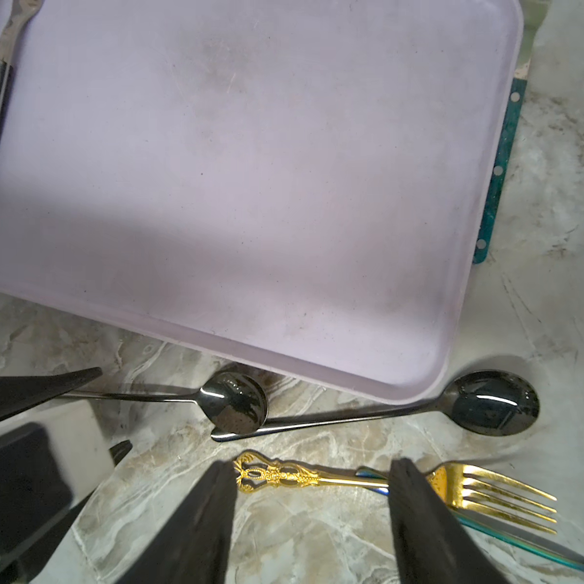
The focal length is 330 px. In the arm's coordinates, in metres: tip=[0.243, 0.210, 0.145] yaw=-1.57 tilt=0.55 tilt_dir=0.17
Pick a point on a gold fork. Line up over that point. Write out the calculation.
Gold fork: pixel (464, 483)
Going straight down, the gripper lands at: (334, 387)
Offset right in the image ≈ 0.085 m
Offset up in the image ≈ -0.057 m
Image right, in the arm's axes = (cos(yaw), sin(yaw)) = (cos(-1.57), sin(-1.57)) = (0.001, -1.000)
Image up, in the arm's axes = (-sin(yaw), cos(yaw)) = (1.000, 0.001)
Move = offset right × image right + offset up × image up = 0.085 × (0.001, -1.000) + (-0.057) × (1.000, 0.001) = (-0.057, -0.085) m
New position = tip + move = (0.243, 0.210) + (-0.057, -0.085) = (0.186, 0.125) m
Distance to move = √((-0.057)² + (-0.085)²) = 0.102 m
Already lined up (within 0.02 m)? 0.102 ≥ 0.02, so no
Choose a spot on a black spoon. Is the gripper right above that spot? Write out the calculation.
Black spoon: pixel (490, 400)
Going straight down, the gripper lands at: (334, 387)
Offset right in the image ≈ 0.097 m
Offset up in the image ≈ -0.003 m
Image right, in the arm's axes = (cos(yaw), sin(yaw)) = (cos(-1.57), sin(-1.57)) = (0.001, -1.000)
Image up, in the arm's axes = (-sin(yaw), cos(yaw)) = (1.000, 0.001)
Move = offset right × image right + offset up × image up = 0.097 × (0.001, -1.000) + (-0.003) × (1.000, 0.001) = (-0.003, -0.097) m
New position = tip + move = (0.243, 0.210) + (-0.003, -0.097) = (0.240, 0.113) m
Distance to move = √((-0.003)² + (-0.097)²) = 0.097 m
Lined up (within 0.02 m)? 0.097 ≥ 0.02, so no
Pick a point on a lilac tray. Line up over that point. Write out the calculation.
Lilac tray: pixel (244, 161)
Going straight down, the gripper lands at: (334, 387)
Offset right in the image ≈ -0.065 m
Offset up in the image ≈ 0.146 m
Image right, in the arm's axes = (cos(yaw), sin(yaw)) = (cos(-1.57), sin(-1.57)) = (0.001, -1.000)
Image up, in the arm's axes = (-sin(yaw), cos(yaw)) = (1.000, 0.001)
Move = offset right × image right + offset up × image up = -0.065 × (0.001, -1.000) + 0.146 × (1.000, 0.001) = (0.146, 0.065) m
New position = tip + move = (0.243, 0.210) + (0.146, 0.065) = (0.389, 0.275) m
Distance to move = √(0.146² + 0.065²) = 0.160 m
Already lined up (within 0.02 m)? 0.160 ≥ 0.02, so no
